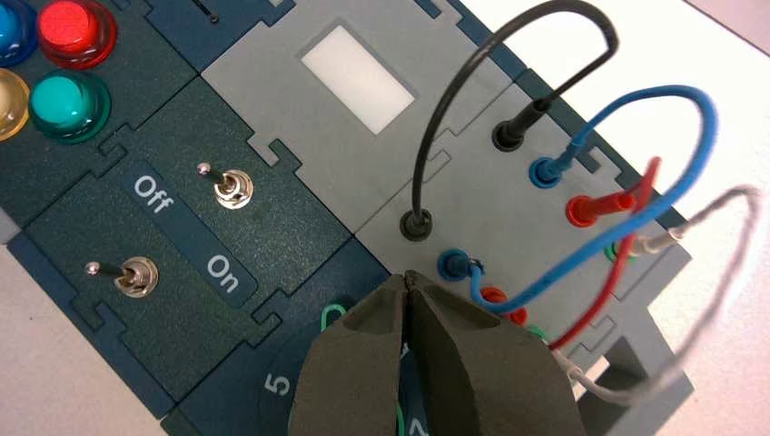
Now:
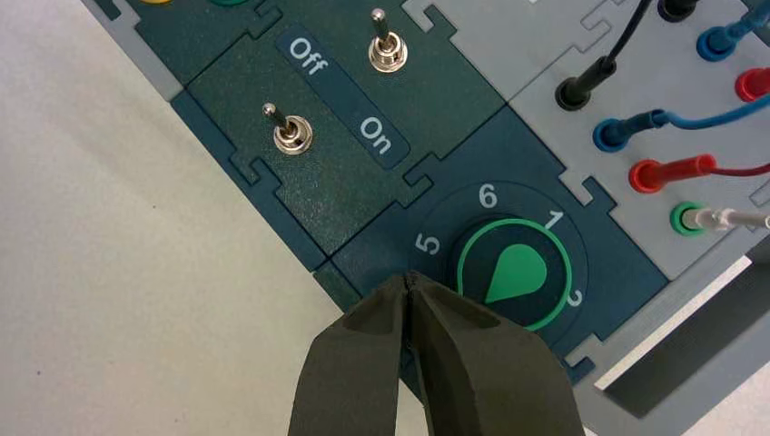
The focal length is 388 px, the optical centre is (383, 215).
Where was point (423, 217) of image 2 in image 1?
[272, 356]
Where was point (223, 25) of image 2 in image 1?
[65, 164]
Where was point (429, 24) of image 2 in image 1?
[275, 159]
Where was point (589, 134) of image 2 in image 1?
[433, 263]
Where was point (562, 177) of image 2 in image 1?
hidden
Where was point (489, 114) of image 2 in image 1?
[337, 247]
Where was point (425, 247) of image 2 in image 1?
[274, 388]
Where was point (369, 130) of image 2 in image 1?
[216, 268]
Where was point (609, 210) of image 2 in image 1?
hidden
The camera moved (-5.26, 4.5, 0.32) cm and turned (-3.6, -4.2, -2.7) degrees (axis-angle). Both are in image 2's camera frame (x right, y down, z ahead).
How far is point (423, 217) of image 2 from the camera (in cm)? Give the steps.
Same point in image 1: (272, 356)
Lens distortion: small
Corrected for the turn = (272, 356) rotated by (3.6, 4.2, 2.7) degrees = (298, 322)
Shift in x = 298 − 423 = -125 px
Pixels from centre = 298 − 383 = -85 px
Depth = (focal length × move right − pixels from centre × move ahead) ÷ shift = (388 × (-5.26) − (-85) × 0.32) ÷ (-125) = (-2040.88 − (-27.2)) ÷ (-125) = -2013.68 ÷ (-125) = 16.1 cm
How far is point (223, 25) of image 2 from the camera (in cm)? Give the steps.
Same point in image 1: (65, 164)
Lens distortion: small
Corrected for the turn = (65, 164) rotated by (3.6, 4.2, 2.7) degrees = (110, 129)
Shift in x = 110 − 223 = -113 px
Pixels from centre = 110 − 383 = -273 px
Depth = (focal length × move right − pixels from centre × move ahead) ÷ shift = (388 × (-5.26) − (-273) × 0.32) ÷ (-113) = (-2040.88 − (-87.36)) ÷ (-113) = -1953.52 ÷ (-113) = 17.3 cm
